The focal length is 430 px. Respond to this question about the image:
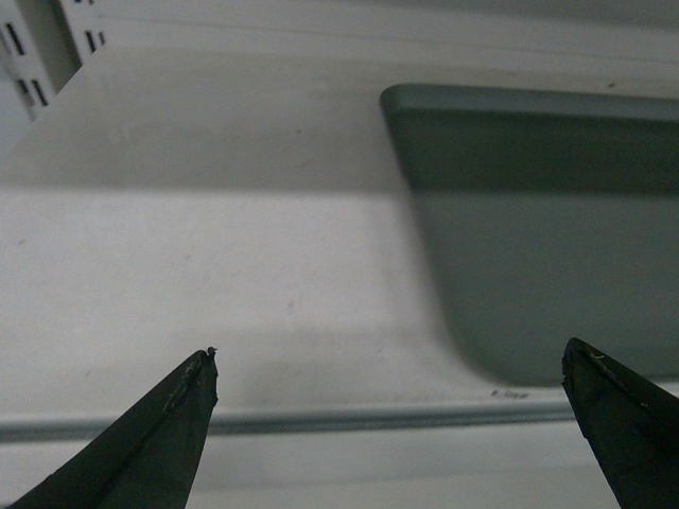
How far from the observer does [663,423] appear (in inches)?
2.86

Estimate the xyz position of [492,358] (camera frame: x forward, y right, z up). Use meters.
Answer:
(0.186, 0.064, -0.041)

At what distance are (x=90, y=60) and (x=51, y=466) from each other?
1.117ft

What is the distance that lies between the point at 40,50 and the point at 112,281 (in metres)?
0.332

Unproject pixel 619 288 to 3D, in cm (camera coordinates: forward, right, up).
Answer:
(22.4, 14.4, -1.3)

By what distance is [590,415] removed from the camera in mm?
91

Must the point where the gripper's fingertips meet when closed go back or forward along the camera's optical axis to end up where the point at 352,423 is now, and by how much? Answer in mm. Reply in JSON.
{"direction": "forward", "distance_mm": 69}

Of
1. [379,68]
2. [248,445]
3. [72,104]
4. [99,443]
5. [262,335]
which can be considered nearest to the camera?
[99,443]

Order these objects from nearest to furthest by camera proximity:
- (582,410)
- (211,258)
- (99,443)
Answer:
(99,443)
(582,410)
(211,258)

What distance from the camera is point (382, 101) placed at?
0.317 m

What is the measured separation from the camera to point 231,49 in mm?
398

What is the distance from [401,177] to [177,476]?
231 mm

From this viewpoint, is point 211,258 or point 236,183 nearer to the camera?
point 211,258

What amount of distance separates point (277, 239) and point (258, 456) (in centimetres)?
11.1

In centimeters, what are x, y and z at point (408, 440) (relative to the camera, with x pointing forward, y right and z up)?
(17.3, 2.5, -7.2)

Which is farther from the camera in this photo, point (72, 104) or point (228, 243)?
point (72, 104)

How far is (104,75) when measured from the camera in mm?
344

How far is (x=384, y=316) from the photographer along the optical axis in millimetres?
201

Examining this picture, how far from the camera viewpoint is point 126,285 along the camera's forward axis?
0.660 ft

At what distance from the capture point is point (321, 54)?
408 millimetres

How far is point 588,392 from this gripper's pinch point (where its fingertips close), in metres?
0.045

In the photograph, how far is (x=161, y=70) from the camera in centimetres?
36.0

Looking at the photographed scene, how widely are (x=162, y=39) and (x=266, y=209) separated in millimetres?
253

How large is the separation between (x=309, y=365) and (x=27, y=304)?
0.420 ft

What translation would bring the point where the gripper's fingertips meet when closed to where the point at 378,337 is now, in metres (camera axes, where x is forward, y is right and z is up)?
(0.092, 0.005, -0.010)

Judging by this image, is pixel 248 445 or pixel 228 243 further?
pixel 228 243

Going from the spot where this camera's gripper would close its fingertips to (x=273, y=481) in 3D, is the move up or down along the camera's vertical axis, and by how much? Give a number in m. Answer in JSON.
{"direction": "down", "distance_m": 0.059}
